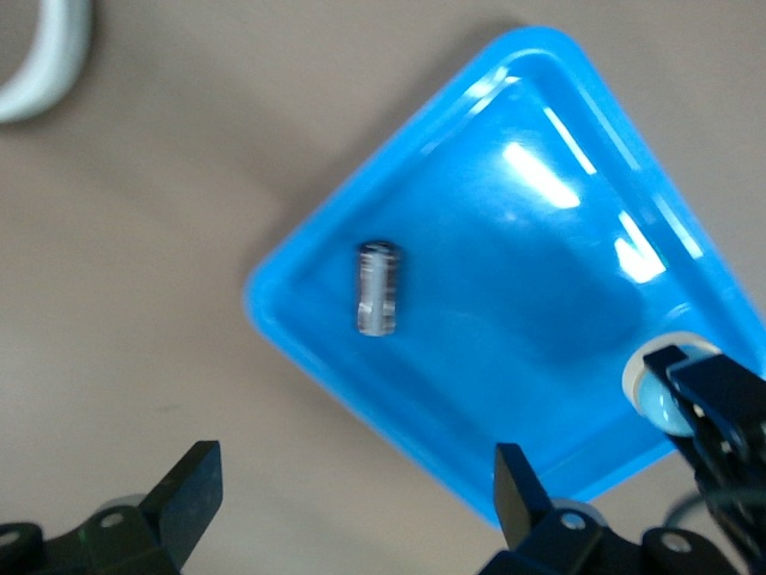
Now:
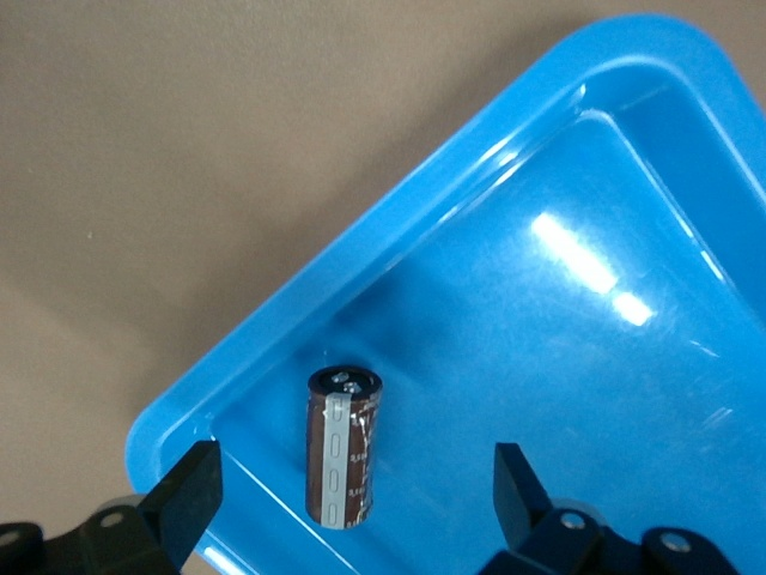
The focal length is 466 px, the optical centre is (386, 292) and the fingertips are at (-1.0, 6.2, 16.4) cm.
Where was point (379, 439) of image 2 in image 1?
[399, 285]
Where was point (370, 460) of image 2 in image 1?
[394, 292]
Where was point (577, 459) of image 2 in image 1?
[519, 285]
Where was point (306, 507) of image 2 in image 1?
[355, 329]
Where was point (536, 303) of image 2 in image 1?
[490, 195]
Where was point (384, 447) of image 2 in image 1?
[402, 291]
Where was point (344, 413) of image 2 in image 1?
[377, 263]
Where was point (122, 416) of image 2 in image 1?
[236, 277]
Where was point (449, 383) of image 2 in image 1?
[441, 246]
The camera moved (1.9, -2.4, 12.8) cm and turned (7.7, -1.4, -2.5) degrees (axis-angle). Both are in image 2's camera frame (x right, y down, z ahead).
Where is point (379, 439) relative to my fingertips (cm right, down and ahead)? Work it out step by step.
Match in image 1: (399, 285)
Lens distortion: small
Without the rotation = (399, 285) rotated by (-7.7, 1.4, 2.5) degrees = (409, 349)
Parallax in y = 349 - 439 = -90 px
Pixels from centre = 349 - 292 = 57 px
Depth = (focal length · move down - pixels from centre · move ahead) / parallax = (466 · (-2.4) - 57 · 12.8) / (-90) = (-1118.4 - 729.6) / (-90) = -1848 / (-90) = 20.5 cm
Right of the camera = (x - centre x) · depth / focal length = (379 - 386) · 20.5 / 466 = -0.3 cm
Down from the camera = (y - centre y) · depth / focal length = (439 - 292) · 20.5 / 466 = 6.5 cm
Offset = (right, down, depth) - fingertips = (-0.3, 6.5, 20.5) - (-1.0, 6.2, 16.4) = (0.7, 0.3, 4.1) cm
Between the fingers? no
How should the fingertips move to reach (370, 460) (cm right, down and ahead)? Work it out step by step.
Match in image 1: (394, 292)
Lens distortion: small
Without the rotation = (394, 292) rotated by (-7.7, 1.4, 2.5) degrees = (404, 356)
Parallax in y = 356 - 460 = -104 px
Pixels from centre = 356 - 292 = 64 px
Depth = (focal length · move down - pixels from centre · move ahead) / parallax = (466 · (-2.4) - 64 · 12.8) / (-104) = (-1118.4 - 819.2) / (-104) = -1937.6 / (-104) = 18.6 cm
Right of the camera = (x - centre x) · depth / focal length = (370 - 386) · 18.6 / 466 = -0.6 cm
Down from the camera = (y - centre y) · depth / focal length = (460 - 292) · 18.6 / 466 = 6.7 cm
Offset = (right, down, depth) - fingertips = (-0.6, 6.7, 18.6) - (-1.0, 6.2, 16.4) = (0.4, 0.5, 2.2) cm
Between the fingers? no
